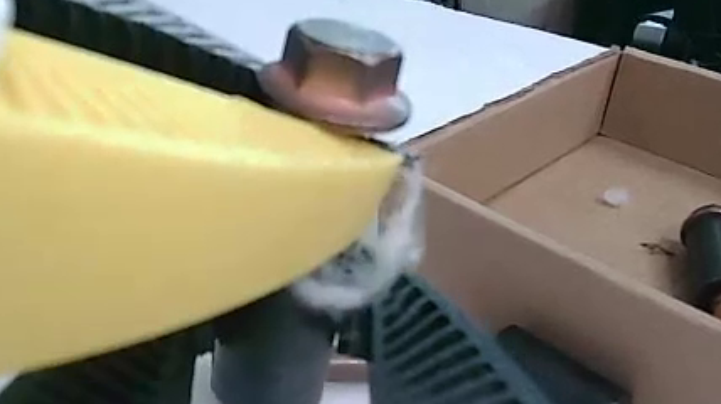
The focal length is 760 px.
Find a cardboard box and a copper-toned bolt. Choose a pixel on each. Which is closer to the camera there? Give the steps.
Cardboard box: at (526, 248), depth ≈ 21.6 cm
Copper-toned bolt: at (336, 71), depth ≈ 9.8 cm
Depths: 9.8 < 21.6
Closer: copper-toned bolt
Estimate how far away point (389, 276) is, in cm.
11.0
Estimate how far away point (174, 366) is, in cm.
9.8
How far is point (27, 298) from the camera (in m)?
0.067
